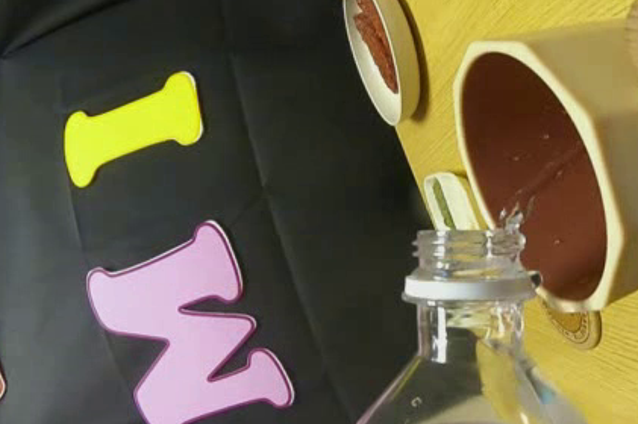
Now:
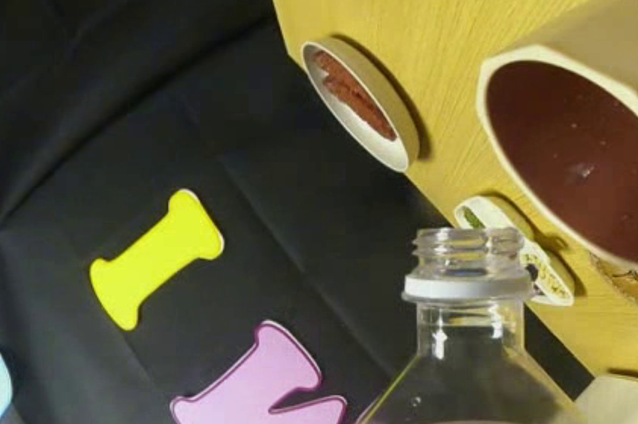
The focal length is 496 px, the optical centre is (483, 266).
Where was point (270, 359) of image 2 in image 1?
[200, 259]
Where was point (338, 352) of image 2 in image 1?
[267, 273]
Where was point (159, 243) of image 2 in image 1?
[142, 114]
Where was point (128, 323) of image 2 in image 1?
[81, 180]
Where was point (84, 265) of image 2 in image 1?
[64, 113]
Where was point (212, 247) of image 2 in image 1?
[189, 134]
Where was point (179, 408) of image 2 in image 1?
[96, 279]
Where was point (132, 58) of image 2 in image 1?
out of view
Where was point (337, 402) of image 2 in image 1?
[247, 321]
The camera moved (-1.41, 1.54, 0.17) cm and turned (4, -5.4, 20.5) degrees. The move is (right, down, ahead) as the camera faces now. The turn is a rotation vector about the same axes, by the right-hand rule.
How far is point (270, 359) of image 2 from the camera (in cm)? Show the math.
Match in image 1: (200, 259)
Lens distortion: too large to triangulate
Depth ≈ 74.4 cm
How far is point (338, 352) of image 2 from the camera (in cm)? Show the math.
Match in image 1: (267, 273)
Lens distortion: too large to triangulate
Depth ≈ 75.7 cm
